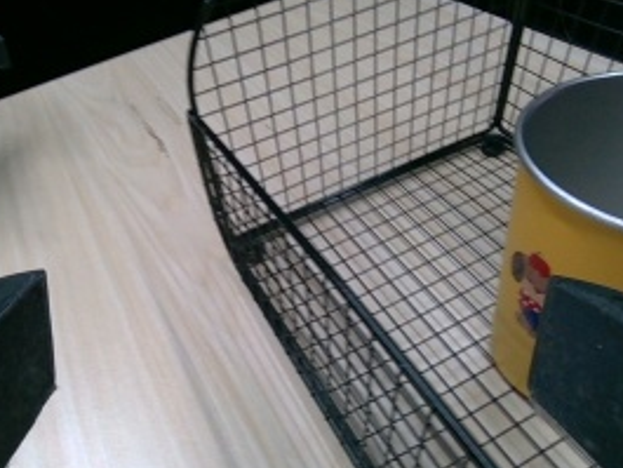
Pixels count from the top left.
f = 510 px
Okay, the point at (558, 205) versus the point at (299, 210): which one's closer to the camera?
=> the point at (558, 205)
Judging from the image, how far is the point at (497, 229) from the point at (177, 205)? Answer in inches. A rough figure will do.
=> 8 inches
How far is the point at (179, 302) from me, looking through this camera? Answer in inches. A rough figure will do.
=> 11 inches
What's the camera's distance to the point at (179, 69)? Answer in inches. A rough figure will do.
=> 19 inches
Estimate the distance from the camera to the point at (177, 205). Answer in inches. A rough figure will do.
=> 14 inches
Camera-wise, the point at (614, 194) or the point at (497, 229), which is closer?
=> the point at (614, 194)
Could you tell me how far apart the point at (179, 69) and the point at (299, 210) really are? Answer in inches. A rough figure will do.
=> 10 inches
Please give distance of the point at (558, 205) from the point at (614, 194). Answer in inches. A rough figure will do.
=> 3 inches
